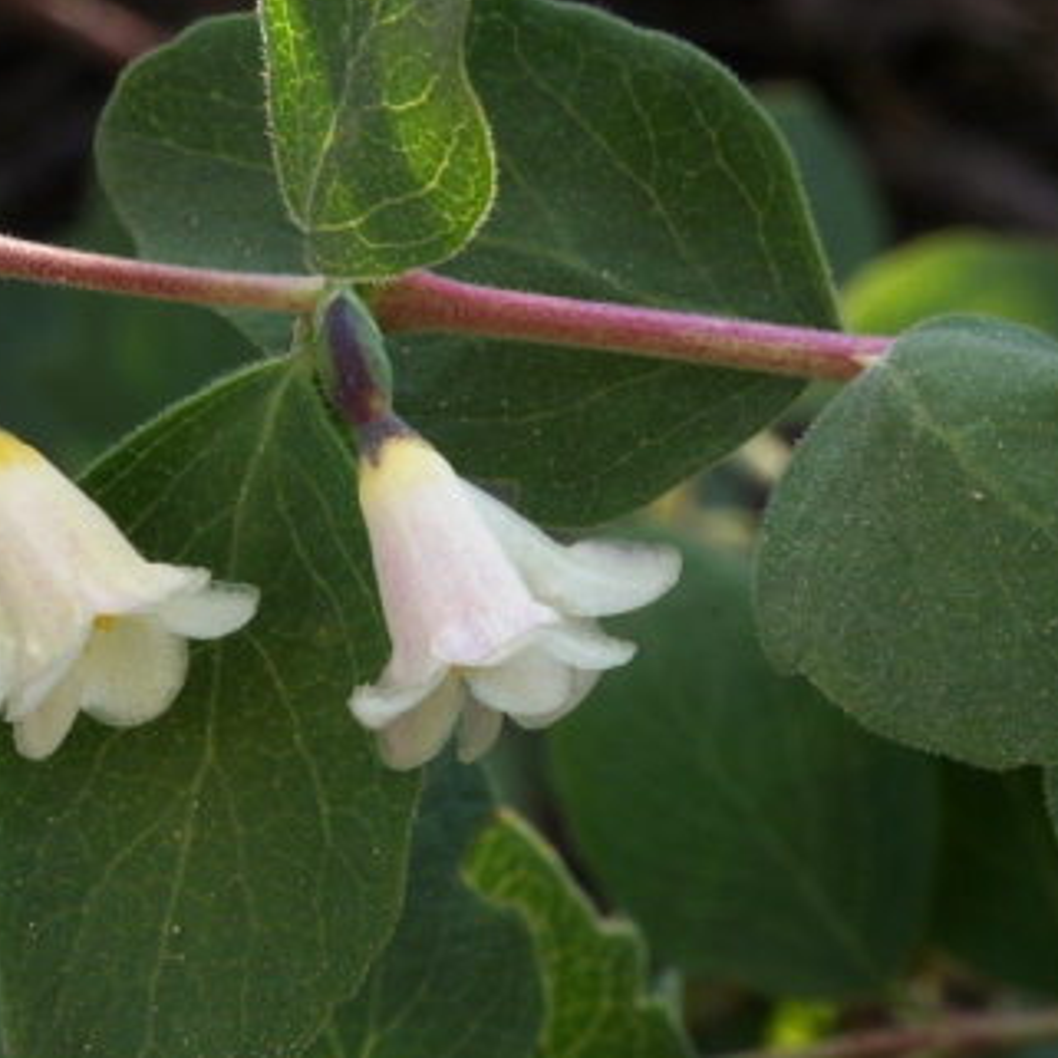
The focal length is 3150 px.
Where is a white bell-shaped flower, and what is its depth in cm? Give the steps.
Location: (482, 608)
Edge pixels: (360, 459), (571, 706)
Span in pixels = √((571 - 360)² + (706 - 459)²) = 325 px
Real span ≈ 1.1 cm
Depth = focal length × real span / span in pixels = 3150 × 1.1 / 325 = 10.7 cm
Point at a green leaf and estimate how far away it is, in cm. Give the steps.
Location: (525, 242)
Edge pixels: (110, 110), (835, 321)
Span in pixels = √((835 - 110)² + (321 - 110)²) = 755 px
Real span ≈ 2.8 cm
Depth = focal length × real span / span in pixels = 3150 × 2.8 / 755 = 11.7 cm
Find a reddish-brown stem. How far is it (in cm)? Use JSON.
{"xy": [433, 304], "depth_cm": 11.1}
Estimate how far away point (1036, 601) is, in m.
0.104
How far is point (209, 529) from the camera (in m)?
0.110
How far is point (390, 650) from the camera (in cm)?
10.7
